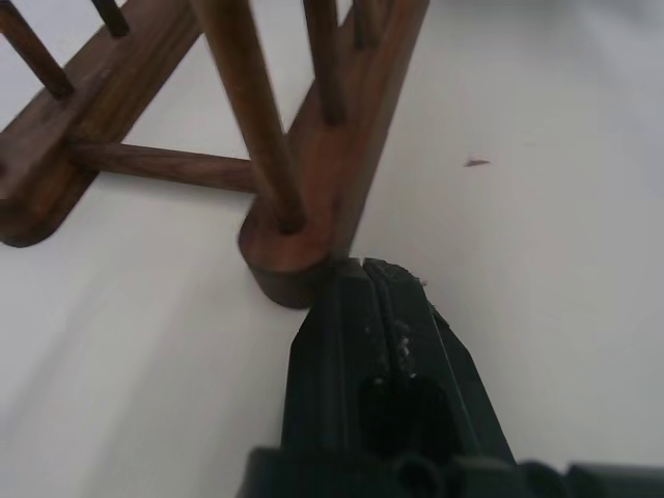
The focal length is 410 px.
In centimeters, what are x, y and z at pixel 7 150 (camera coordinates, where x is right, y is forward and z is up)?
(-10.5, 13.0, 3.2)

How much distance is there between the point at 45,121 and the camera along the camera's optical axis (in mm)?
136

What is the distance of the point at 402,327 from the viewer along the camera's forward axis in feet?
0.22

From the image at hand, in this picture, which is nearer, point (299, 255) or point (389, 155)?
point (299, 255)

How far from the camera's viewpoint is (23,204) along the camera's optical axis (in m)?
0.12

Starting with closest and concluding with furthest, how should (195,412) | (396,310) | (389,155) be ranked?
(396,310) → (195,412) → (389,155)

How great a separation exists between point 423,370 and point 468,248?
0.06 meters

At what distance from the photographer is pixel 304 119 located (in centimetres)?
11.5

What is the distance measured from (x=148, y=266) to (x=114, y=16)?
0.11 meters

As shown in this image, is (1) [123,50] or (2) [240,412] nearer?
(2) [240,412]

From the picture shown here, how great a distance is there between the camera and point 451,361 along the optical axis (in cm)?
6.7

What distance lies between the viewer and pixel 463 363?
66 millimetres

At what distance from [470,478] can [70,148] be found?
148mm

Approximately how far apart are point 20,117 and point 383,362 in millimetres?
153

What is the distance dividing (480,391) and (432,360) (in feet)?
0.04

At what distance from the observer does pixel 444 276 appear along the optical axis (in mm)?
105

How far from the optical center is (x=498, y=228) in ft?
0.36

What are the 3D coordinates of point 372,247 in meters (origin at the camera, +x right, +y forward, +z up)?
(0.011, 0.113, 0.001)

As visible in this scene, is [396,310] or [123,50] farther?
[123,50]

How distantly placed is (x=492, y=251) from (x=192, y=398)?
0.274 feet

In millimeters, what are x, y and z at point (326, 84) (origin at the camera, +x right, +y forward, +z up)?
(-1, 104, 42)

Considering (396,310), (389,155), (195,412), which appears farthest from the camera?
(389,155)

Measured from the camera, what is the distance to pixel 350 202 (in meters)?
0.10
